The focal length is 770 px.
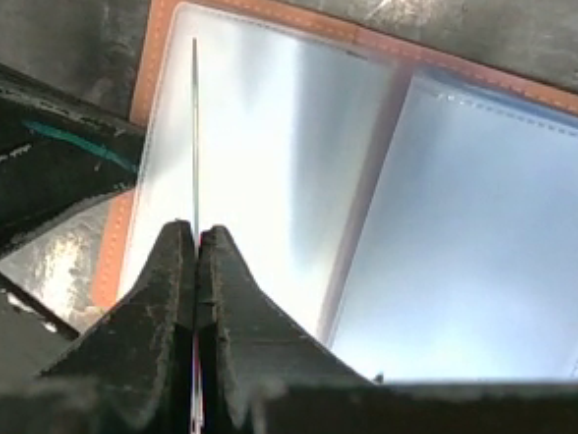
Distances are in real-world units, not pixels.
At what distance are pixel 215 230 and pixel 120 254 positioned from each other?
0.112 meters

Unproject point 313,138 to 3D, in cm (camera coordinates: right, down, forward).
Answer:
(0.6, -2.1, 20.5)

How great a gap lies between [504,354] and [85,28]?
0.149 metres

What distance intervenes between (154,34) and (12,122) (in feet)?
0.170

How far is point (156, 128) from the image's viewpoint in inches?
8.85

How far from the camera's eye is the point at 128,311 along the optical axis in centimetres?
10.1

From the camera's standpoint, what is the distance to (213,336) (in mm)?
93

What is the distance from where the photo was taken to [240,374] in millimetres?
80

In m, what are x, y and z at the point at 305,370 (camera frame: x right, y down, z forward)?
(0.002, 0.016, 0.082)

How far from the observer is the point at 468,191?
0.191 m

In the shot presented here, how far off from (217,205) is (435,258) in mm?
64

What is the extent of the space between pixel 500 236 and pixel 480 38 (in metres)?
0.047

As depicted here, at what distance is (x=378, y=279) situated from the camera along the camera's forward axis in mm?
208

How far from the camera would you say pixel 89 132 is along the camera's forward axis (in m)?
0.202

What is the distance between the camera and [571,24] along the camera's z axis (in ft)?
0.564

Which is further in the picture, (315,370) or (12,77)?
(12,77)

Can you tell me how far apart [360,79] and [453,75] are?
0.023 meters

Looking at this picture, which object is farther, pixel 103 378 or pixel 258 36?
pixel 258 36

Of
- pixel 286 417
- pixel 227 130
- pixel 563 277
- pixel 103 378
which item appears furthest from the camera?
pixel 227 130

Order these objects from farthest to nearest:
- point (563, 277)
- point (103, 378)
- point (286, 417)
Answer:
1. point (563, 277)
2. point (103, 378)
3. point (286, 417)

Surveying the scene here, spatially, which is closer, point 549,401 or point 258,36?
point 549,401

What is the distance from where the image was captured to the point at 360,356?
0.216m

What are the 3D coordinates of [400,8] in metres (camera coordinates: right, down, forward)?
(0.027, -0.051, 0.186)
